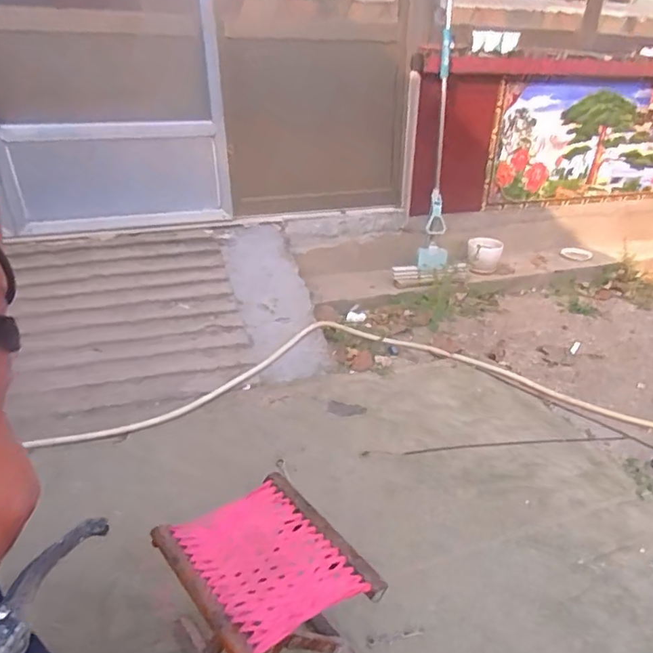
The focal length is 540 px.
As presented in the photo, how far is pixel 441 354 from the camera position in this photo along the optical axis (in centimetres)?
205.2

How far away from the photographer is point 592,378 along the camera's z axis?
6.235ft

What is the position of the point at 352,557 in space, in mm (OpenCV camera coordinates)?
(42, 379, 843)

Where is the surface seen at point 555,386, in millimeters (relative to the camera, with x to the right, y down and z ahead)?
(805, 216, 1854)

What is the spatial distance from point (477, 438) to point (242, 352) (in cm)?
86.3

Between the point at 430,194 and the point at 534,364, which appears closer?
the point at 534,364

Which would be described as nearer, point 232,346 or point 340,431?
point 340,431

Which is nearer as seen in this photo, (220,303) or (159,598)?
(159,598)

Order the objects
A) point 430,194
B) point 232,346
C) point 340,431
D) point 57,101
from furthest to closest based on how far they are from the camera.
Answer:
1. point 430,194
2. point 57,101
3. point 232,346
4. point 340,431

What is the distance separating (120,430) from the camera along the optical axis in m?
1.636

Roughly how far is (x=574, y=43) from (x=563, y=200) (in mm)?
639

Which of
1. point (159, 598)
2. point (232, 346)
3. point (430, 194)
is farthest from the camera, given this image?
point (430, 194)

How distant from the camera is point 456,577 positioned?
112.8cm

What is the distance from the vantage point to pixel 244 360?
1921mm

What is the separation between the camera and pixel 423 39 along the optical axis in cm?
234.8

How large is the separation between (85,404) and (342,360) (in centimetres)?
87.4

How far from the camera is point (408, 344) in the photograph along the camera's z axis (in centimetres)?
215.1

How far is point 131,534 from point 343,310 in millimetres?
1388

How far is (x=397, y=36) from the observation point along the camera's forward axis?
2401 millimetres

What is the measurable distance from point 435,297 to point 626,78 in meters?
1.219

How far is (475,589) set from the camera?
43.16 inches

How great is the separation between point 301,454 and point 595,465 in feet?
2.740

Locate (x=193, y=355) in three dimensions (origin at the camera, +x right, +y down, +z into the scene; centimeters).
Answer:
(-46.0, 11.0, 190.6)
